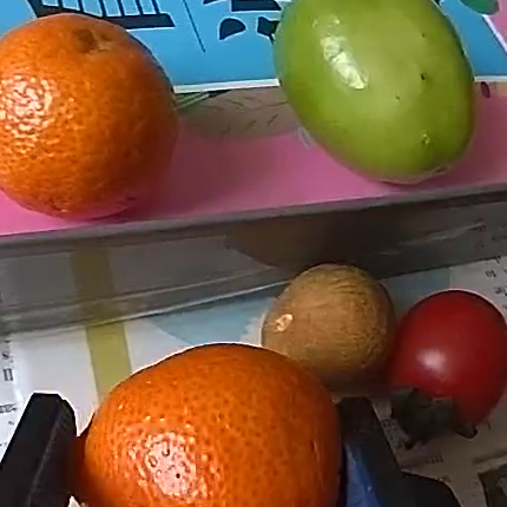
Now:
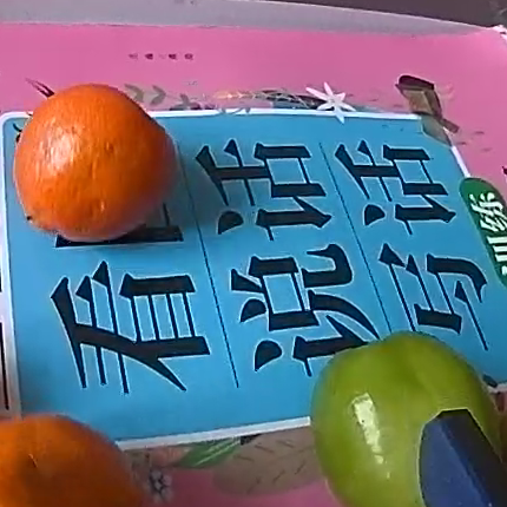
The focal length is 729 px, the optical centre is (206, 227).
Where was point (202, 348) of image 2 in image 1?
[166, 22]
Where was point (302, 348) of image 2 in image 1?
[265, 25]
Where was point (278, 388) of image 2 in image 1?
[244, 53]
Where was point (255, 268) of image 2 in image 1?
out of view
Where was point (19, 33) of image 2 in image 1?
out of view
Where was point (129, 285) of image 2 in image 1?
out of view
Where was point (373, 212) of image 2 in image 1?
out of view
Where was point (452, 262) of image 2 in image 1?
out of view
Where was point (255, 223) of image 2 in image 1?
out of view
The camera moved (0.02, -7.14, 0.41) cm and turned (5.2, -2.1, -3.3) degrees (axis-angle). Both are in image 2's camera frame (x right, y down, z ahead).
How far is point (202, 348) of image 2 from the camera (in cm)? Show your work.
Same point in image 1: (166, 22)
Lens distortion: too large to triangulate
Depth by eye ~ 19.5 cm
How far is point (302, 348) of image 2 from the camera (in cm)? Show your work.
Same point in image 1: (265, 25)
Lens distortion: too large to triangulate
Depth by eye ~ 20.1 cm
